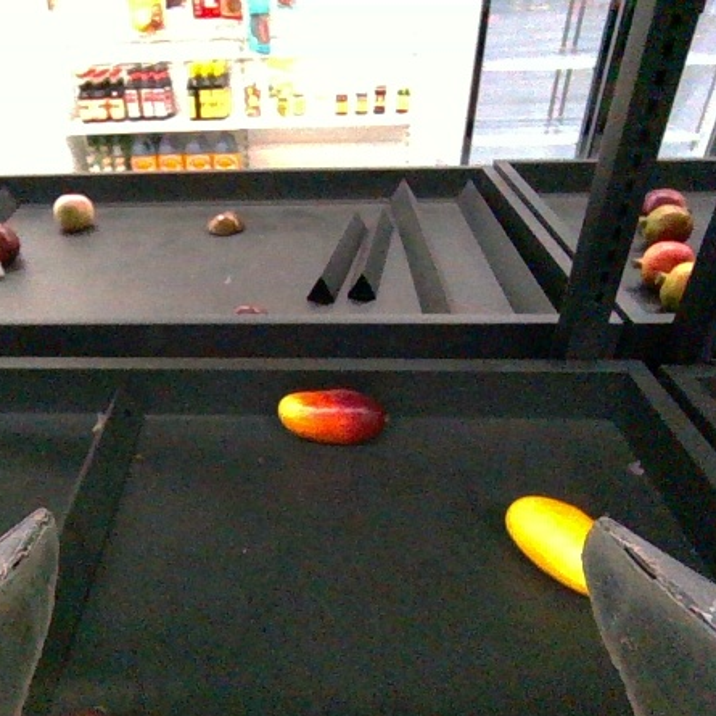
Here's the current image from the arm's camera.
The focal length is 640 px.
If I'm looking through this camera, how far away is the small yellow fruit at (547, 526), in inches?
23.0 inches
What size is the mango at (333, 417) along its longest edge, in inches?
5.1 inches
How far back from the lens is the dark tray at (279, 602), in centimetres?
58.1 centimetres
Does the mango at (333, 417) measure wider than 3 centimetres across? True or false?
true
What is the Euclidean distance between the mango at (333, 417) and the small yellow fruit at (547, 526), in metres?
0.258 metres
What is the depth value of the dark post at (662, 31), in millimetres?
581 millimetres
